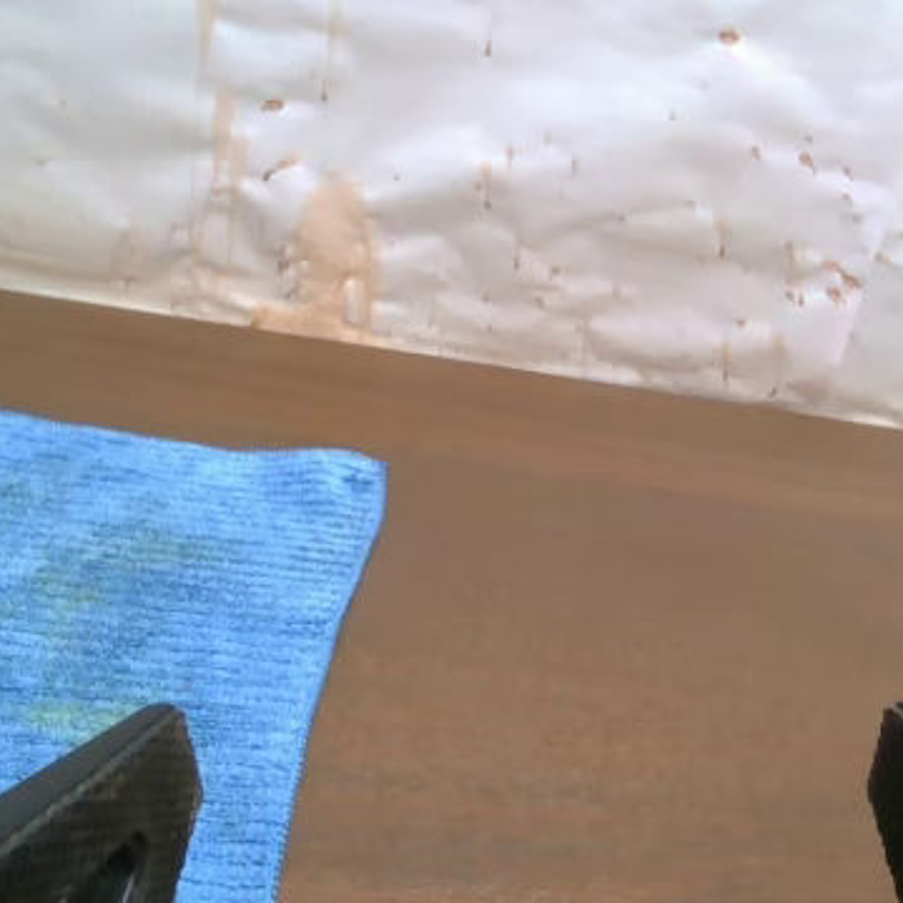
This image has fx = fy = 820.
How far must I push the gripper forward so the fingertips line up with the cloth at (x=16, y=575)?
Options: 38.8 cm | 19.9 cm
19.9 cm
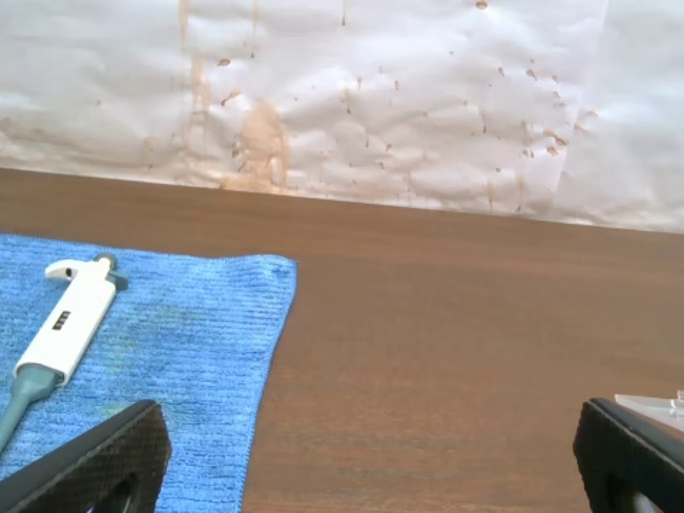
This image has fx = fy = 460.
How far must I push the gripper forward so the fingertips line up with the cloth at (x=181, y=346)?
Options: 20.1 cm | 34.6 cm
20.1 cm
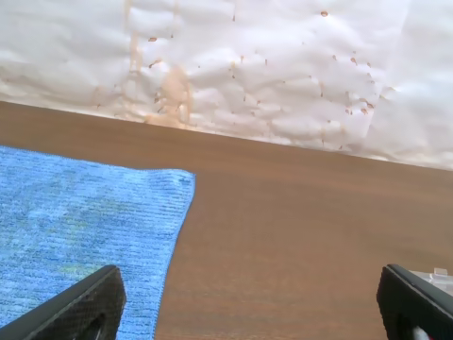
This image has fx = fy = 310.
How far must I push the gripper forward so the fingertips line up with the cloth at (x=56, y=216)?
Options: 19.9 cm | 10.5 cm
19.9 cm
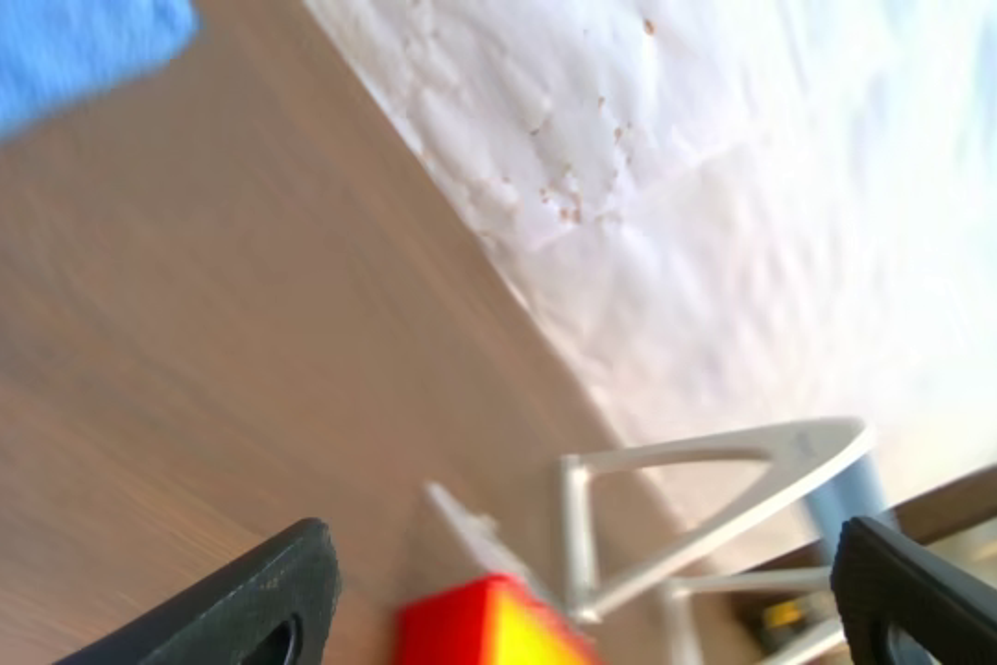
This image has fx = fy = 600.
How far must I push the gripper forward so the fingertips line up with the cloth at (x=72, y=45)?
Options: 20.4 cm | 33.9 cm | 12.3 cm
20.4 cm
